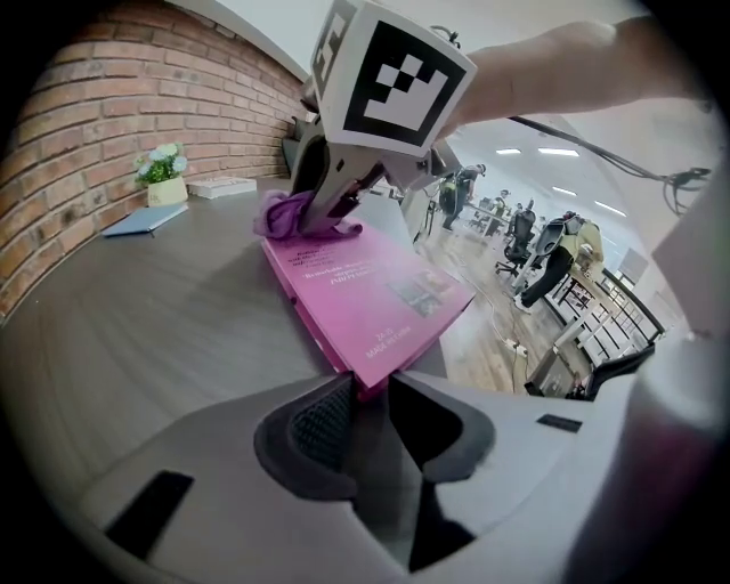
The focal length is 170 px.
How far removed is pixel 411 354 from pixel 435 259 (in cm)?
238.8

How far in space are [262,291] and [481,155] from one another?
5.202 meters

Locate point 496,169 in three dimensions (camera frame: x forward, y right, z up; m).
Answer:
(3.074, 3.126, 2.897)

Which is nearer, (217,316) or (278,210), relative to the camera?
(217,316)

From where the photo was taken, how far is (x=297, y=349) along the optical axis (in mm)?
119

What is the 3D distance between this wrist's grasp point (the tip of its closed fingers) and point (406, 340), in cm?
2.6

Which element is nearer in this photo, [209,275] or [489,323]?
[209,275]

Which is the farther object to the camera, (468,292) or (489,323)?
(489,323)

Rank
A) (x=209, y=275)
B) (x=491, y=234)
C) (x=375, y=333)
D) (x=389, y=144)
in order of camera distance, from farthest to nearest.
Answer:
(x=491, y=234) → (x=209, y=275) → (x=375, y=333) → (x=389, y=144)

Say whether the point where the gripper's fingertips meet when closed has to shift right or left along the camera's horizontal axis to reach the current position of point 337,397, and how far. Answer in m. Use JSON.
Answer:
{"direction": "left", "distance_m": 0.023}

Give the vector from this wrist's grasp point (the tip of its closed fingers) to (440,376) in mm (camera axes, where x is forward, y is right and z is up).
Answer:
(14, 51, -18)

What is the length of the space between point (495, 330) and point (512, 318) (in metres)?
0.477

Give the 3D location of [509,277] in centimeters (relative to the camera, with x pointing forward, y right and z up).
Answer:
(249.8, 246.7, 19.0)

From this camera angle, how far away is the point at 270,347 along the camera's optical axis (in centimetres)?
11.5

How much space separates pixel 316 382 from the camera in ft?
0.265

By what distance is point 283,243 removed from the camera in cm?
17.2

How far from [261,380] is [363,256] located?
0.483ft

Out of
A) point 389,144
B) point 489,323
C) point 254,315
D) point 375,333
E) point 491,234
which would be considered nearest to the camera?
point 389,144

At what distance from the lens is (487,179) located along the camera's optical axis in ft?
10.722

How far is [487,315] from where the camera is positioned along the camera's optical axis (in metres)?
1.535

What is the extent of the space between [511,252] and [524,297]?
0.827 m

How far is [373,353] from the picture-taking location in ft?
0.316

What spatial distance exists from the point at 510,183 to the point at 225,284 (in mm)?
5297

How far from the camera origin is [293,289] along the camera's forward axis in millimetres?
126

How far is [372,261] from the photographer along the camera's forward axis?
0.589 ft

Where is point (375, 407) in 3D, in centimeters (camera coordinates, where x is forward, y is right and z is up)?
(10.0, 0.5, -7.9)

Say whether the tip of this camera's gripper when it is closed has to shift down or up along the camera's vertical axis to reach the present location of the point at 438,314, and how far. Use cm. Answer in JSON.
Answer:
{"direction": "up", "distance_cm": 3.2}
